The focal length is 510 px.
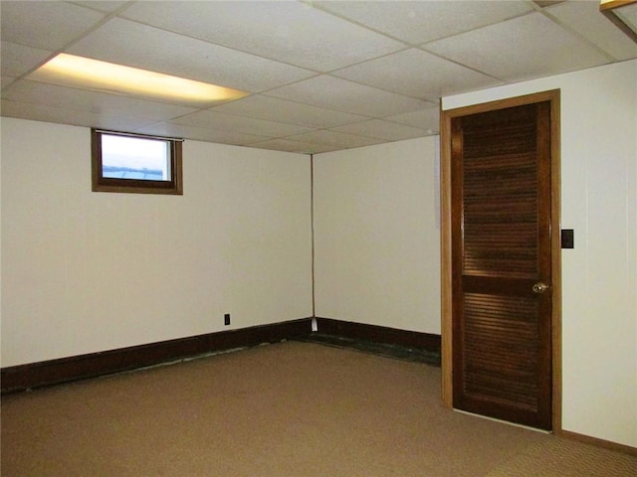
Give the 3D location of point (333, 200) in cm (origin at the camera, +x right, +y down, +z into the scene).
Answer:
(19, -48, 637)

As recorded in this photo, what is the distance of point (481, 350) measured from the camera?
3.60 metres

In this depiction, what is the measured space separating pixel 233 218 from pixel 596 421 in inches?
156

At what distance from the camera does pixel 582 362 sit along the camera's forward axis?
318 centimetres

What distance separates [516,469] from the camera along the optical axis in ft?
9.29

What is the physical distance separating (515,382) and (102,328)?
3.55 metres

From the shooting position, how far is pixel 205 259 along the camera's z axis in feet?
18.0

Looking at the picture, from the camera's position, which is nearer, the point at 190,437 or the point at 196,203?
the point at 190,437

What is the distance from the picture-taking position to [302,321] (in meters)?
6.43

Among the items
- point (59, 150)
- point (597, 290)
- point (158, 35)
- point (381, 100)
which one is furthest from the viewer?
point (59, 150)

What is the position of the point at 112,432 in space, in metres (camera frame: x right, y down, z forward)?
(-1.36, 1.28, 3.38)

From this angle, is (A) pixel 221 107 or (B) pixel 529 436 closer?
(B) pixel 529 436

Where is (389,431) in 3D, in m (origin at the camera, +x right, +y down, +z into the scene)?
(0.47, 1.28, 3.38)

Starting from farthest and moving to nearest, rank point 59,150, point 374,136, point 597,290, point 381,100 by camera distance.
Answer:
point 374,136, point 59,150, point 381,100, point 597,290

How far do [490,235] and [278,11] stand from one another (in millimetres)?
2116

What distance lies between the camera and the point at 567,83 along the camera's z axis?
10.5 feet

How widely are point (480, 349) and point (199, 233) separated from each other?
3141 mm

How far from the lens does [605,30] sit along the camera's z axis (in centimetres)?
249

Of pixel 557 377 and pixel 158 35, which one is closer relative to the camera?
pixel 158 35

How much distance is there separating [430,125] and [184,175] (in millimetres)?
2517

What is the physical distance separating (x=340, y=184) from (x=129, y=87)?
3.25m

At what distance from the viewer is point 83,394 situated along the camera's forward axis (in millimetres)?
4176

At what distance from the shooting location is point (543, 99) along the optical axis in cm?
328
